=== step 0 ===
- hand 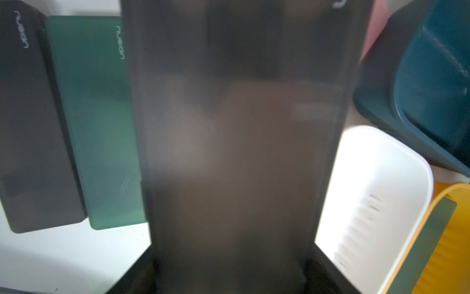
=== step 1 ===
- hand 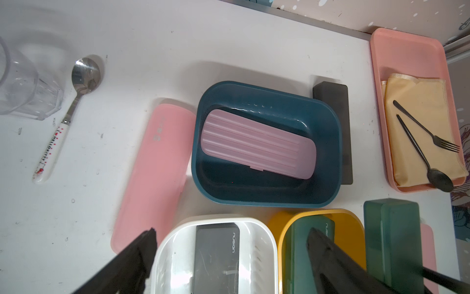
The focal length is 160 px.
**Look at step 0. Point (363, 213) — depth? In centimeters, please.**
24.9 cm

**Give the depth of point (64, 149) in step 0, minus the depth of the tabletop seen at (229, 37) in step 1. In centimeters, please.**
-16.7 cm

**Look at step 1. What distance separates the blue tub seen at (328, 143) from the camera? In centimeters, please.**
29.5 cm

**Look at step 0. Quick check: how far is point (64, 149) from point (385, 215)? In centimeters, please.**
38.8 cm

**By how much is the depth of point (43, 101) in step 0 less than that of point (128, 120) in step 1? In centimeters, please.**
11.7 cm

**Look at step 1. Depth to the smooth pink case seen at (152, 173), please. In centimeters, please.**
25.3 cm

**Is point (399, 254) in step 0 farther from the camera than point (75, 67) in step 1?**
No

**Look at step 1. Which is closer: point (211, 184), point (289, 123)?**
Point (211, 184)

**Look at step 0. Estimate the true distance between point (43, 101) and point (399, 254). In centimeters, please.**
41.6 cm

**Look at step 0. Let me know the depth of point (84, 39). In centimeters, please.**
14.9 cm

